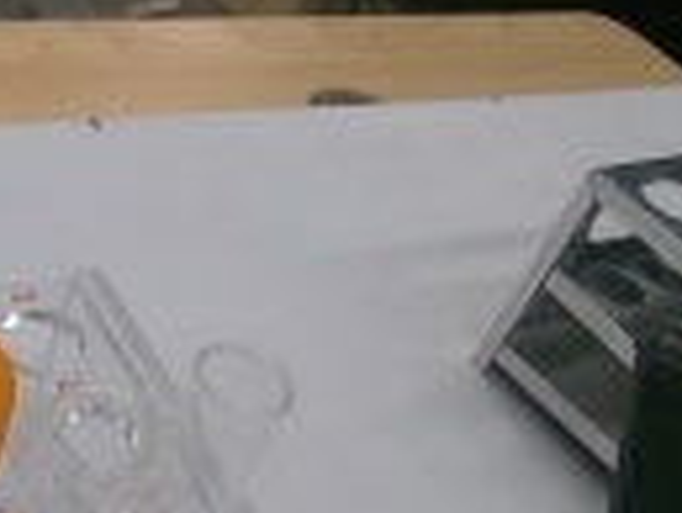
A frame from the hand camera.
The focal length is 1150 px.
Input: I need to know which of the spot at pixel (x=71, y=103) and the spot at pixel (x=235, y=372) is farther from the camera.
Output: The spot at pixel (x=71, y=103).
Input: How far apart, point to point, are the spot at pixel (x=626, y=198) and the spot at pixel (x=155, y=293)? A rough figure will do.
Output: 5 inches.
Input: camera to the spot at pixel (x=626, y=198) distance pls
A rough figure will do.
Output: 13 inches.
Input: Is the camera closer to the spot at pixel (x=76, y=314) than to the spot at pixel (x=346, y=261)? Yes or no?
Output: Yes.
Input: Let me check the distance from the spot at pixel (x=71, y=103) to the spot at pixel (x=335, y=341). A rough figure will do.
Output: 6 inches.
Input: Compute the depth of the spot at pixel (x=155, y=293) in camera coordinates. A rough figure will do.
Output: 13 inches.
